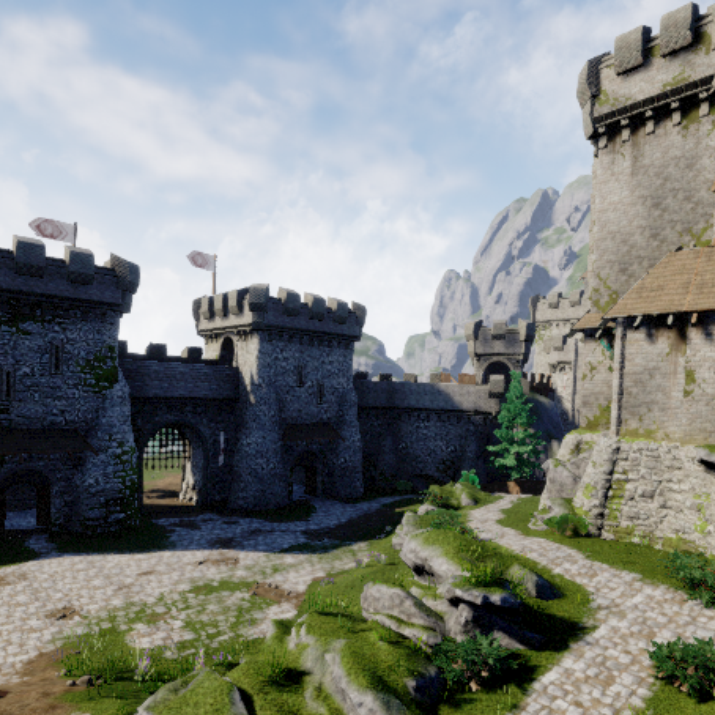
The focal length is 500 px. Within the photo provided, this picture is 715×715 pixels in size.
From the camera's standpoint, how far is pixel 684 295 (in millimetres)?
21644

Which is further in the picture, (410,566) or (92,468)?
(92,468)

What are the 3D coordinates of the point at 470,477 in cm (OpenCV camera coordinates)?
(890, 964, 3839)

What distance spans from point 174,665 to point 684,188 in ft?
98.2

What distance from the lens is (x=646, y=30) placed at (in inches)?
1045

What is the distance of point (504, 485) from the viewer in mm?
41189

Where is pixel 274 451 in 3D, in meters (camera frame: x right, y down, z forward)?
(-6.48, 7.65, 39.77)

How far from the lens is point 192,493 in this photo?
41.5 meters

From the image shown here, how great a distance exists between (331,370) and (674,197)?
1110 inches

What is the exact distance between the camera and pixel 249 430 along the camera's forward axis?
39.7m

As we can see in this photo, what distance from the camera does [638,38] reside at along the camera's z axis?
26.3 meters

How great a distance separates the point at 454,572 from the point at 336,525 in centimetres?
2028

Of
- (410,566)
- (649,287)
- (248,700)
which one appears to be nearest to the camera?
(248,700)

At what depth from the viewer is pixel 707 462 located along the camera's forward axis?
18.5 meters

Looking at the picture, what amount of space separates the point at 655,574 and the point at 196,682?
1520 cm

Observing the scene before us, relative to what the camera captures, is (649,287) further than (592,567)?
Yes

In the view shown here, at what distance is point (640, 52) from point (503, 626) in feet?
92.1

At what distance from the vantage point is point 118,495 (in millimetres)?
32300

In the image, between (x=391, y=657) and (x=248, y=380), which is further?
(x=248, y=380)

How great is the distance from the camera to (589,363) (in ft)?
90.1

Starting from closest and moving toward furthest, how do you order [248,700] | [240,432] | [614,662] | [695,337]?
[248,700] < [614,662] < [695,337] < [240,432]

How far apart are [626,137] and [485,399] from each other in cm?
2578

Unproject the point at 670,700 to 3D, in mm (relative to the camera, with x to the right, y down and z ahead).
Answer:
(6872, 7547, 9992)
